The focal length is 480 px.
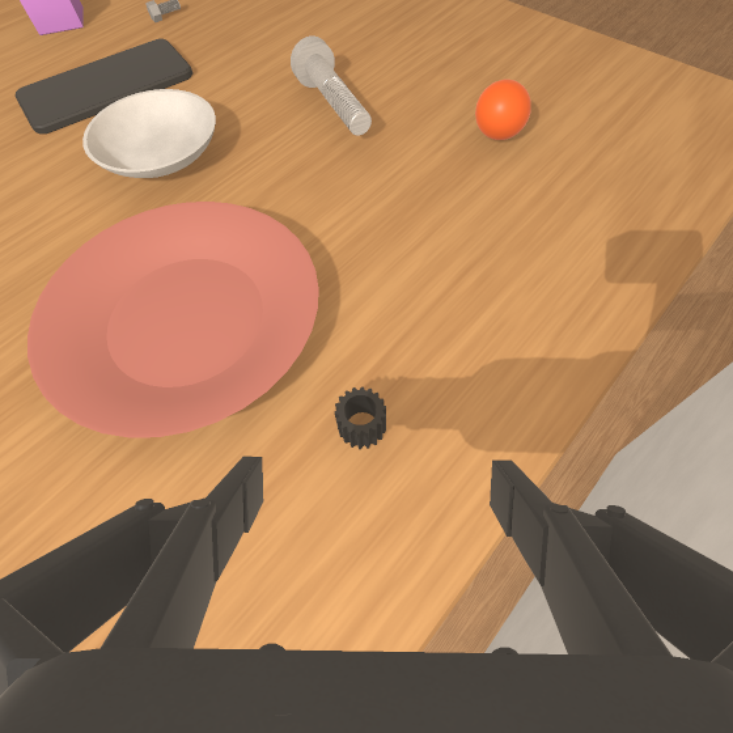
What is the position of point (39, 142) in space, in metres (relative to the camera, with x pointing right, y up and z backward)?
(-0.284, 0.195, -0.419)

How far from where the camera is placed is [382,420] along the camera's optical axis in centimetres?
26.1

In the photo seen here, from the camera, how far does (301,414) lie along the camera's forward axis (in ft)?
0.933

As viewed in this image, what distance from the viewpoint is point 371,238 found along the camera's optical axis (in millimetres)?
351

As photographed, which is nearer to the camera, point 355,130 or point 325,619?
point 325,619

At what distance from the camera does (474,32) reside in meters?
0.482

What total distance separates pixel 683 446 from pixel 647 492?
0.227 ft

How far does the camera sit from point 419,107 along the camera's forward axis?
42.4cm

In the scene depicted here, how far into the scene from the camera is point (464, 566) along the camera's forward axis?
0.241 m

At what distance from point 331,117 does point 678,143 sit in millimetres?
288

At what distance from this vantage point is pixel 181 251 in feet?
1.120

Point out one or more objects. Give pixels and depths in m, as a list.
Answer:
- phone (101,85): 0.443 m
- ball (503,109): 0.365 m
- plate (173,320): 0.316 m
- bolt (317,70): 0.411 m
- gear (357,406): 0.275 m
- bowl (149,132): 0.413 m

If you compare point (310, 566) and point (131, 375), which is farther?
point (131, 375)

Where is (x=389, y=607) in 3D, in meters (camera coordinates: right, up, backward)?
(0.011, -0.117, -0.233)

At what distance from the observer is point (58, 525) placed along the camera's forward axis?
0.257 m

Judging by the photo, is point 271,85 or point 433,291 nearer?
point 433,291

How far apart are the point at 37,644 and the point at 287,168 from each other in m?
0.374

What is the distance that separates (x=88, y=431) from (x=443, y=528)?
0.211 meters
